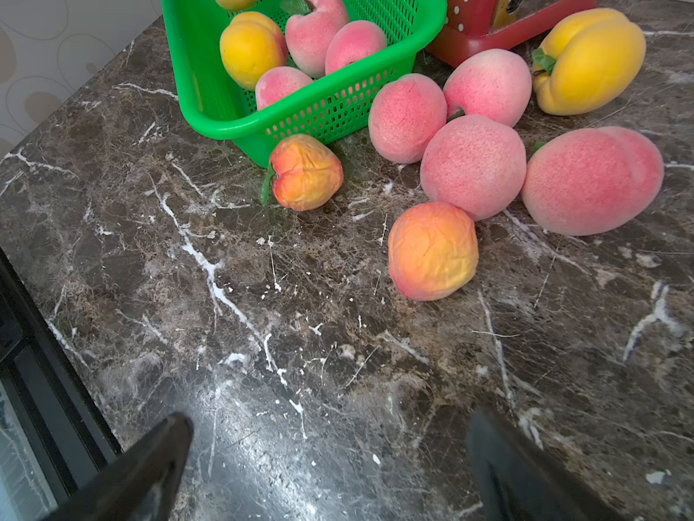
Query: If a curtain were drawn across the photo starting from the right edge, would the leaf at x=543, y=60 be hidden before the centre is? Return JSON.
Result: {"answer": "yes"}
Query: If the photo is revealed on screen with a downward wipe, which of the orange-red peach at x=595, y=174 or the leaf shows up first? Return JSON.
Result: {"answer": "the leaf"}
